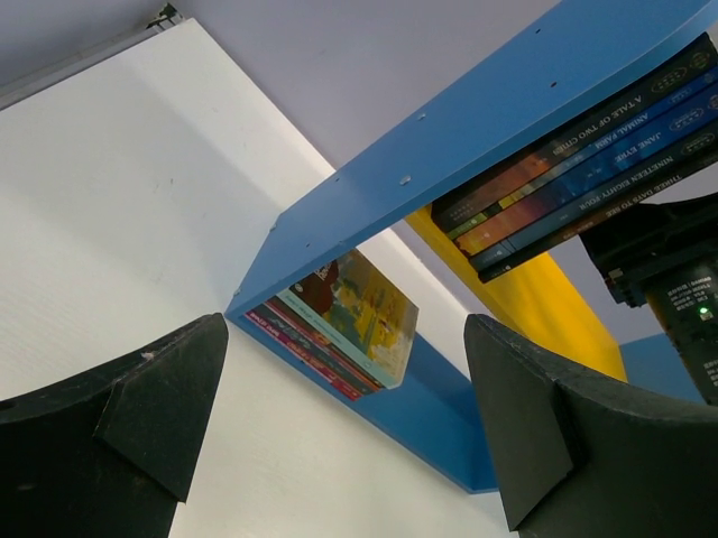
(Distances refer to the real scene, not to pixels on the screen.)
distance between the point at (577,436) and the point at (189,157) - 57.7 cm
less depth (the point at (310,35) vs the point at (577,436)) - the point at (577,436)
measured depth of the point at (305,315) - 48.5 cm
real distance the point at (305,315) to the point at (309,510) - 21.8 cm
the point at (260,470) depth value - 46.3 cm
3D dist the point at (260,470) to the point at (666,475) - 46.9 cm
